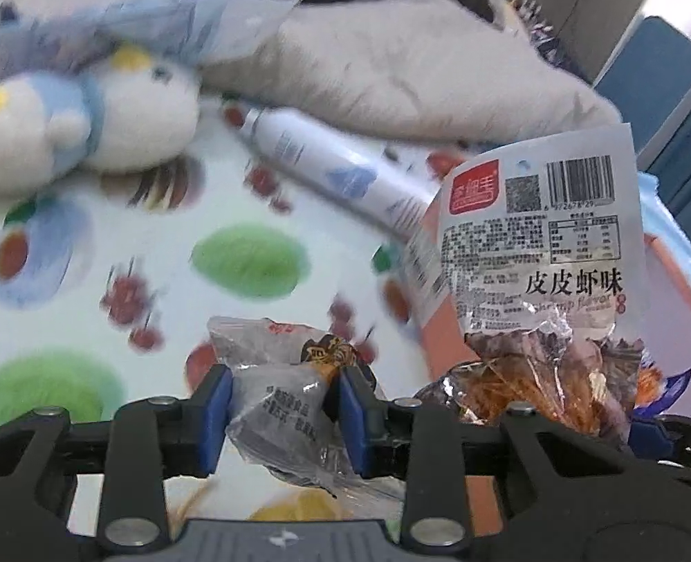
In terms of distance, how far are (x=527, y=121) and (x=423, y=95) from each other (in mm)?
199

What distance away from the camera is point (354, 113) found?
0.637 meters

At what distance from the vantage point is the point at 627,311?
208 mm

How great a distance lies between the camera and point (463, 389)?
0.765ft

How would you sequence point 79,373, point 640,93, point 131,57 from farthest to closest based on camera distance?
point 640,93, point 131,57, point 79,373

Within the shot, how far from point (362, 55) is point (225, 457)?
581mm

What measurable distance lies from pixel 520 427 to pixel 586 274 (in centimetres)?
14.9

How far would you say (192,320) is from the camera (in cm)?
38.6

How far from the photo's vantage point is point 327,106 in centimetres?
62.3

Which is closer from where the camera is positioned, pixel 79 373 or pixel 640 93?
pixel 79 373

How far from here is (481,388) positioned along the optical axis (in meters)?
0.227

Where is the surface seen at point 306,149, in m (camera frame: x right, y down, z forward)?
(-0.039, -0.134, 0.518)

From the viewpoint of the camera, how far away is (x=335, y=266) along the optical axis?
48.6cm

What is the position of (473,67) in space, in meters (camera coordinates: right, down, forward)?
(0.215, -0.342, 0.777)

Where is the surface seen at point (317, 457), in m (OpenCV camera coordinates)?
(-0.007, 0.049, 0.137)

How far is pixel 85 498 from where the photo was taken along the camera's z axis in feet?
0.846

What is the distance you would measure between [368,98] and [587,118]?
50.1 cm

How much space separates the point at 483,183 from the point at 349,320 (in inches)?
8.47

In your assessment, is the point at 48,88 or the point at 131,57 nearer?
the point at 48,88

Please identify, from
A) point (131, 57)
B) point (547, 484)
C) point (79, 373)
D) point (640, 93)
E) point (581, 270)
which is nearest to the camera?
point (547, 484)

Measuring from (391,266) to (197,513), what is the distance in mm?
312

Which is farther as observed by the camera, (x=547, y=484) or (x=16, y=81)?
(x=16, y=81)

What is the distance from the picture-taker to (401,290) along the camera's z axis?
50.2 centimetres
